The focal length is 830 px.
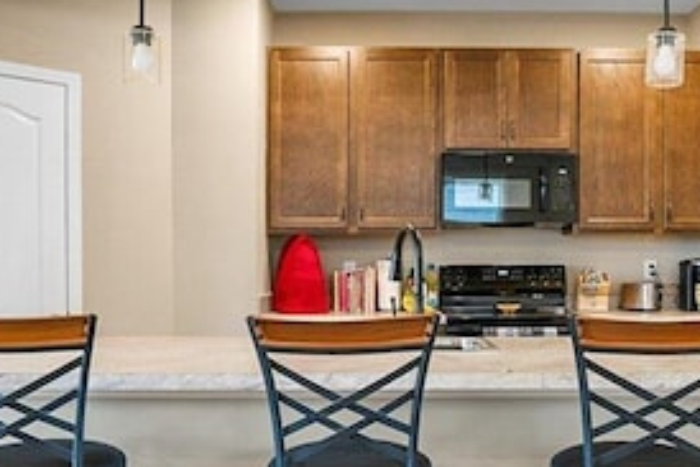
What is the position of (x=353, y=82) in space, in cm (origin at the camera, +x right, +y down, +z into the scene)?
(4, -84, 475)

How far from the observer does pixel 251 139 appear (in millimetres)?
4415

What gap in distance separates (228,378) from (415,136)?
290 cm

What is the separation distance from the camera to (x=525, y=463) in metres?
2.22

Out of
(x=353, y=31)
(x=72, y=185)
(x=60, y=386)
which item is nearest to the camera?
(x=60, y=386)

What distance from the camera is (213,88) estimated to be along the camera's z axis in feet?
14.6

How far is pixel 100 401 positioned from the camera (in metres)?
2.36

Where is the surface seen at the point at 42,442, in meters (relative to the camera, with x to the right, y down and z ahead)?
(-0.73, 0.51, 2.07)

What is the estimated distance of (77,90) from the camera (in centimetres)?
426

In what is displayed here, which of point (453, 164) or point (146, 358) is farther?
point (453, 164)

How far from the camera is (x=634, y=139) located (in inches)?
183

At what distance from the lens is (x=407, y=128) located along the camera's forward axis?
4720 mm

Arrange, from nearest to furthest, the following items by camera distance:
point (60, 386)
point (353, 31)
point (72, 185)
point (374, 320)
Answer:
1. point (374, 320)
2. point (60, 386)
3. point (72, 185)
4. point (353, 31)

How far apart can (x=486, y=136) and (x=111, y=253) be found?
6.84ft

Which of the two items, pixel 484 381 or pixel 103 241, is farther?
pixel 103 241

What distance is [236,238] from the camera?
4.41m

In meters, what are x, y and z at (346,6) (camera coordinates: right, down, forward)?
(0.00, -1.30, 4.91)

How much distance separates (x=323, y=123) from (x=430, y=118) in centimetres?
60

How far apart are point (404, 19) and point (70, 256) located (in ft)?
7.55

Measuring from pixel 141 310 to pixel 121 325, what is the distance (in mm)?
122

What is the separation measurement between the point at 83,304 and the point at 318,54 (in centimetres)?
184

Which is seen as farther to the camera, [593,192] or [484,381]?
[593,192]

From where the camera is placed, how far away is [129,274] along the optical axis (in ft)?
14.2
